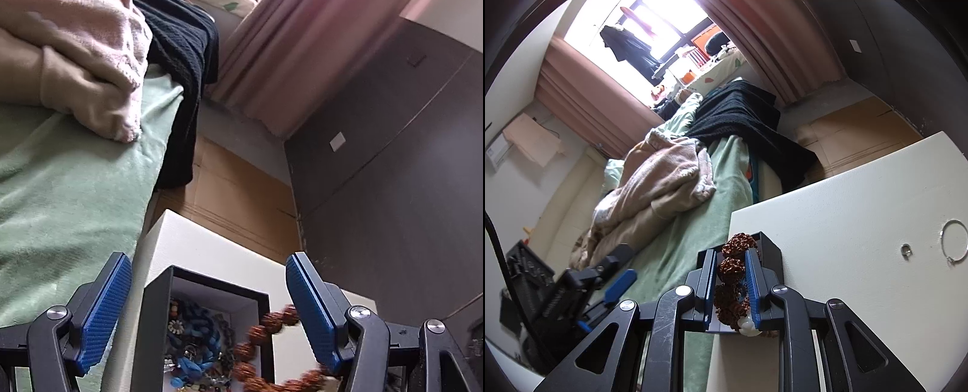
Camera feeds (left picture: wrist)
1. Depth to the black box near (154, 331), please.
It's 7.1 in away.
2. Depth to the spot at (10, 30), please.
It's 8.4 in away.
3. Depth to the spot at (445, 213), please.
It's 28.7 in away.
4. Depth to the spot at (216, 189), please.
It's 44.7 in away.
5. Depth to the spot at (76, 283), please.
It's 8.0 in away.
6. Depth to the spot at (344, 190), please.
It's 46.9 in away.
